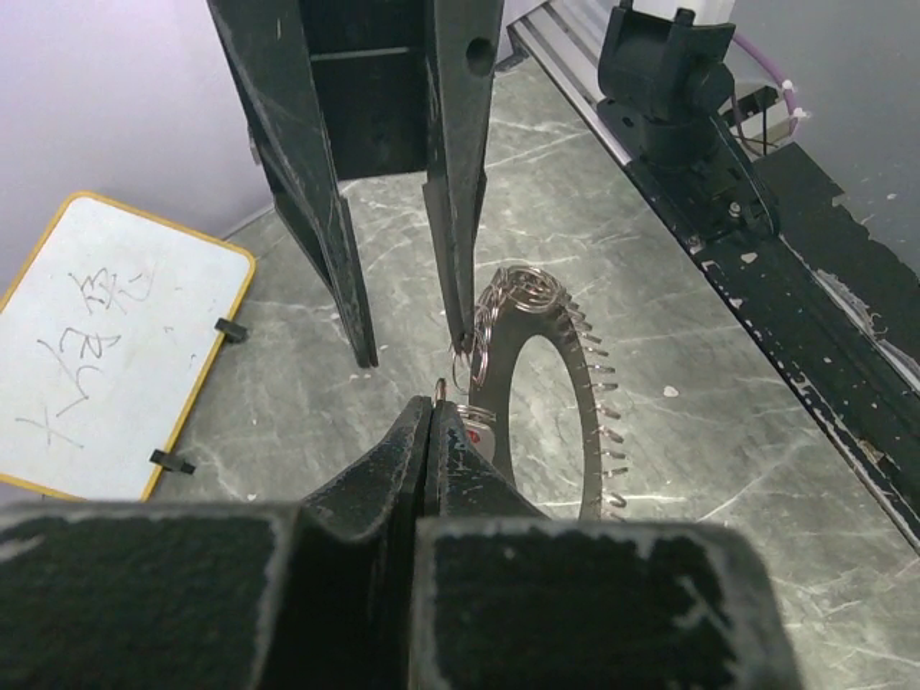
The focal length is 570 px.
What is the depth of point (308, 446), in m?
0.530
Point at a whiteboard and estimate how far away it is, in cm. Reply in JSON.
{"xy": [112, 308], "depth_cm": 58.0}
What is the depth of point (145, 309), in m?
0.586
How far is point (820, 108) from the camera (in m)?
0.479
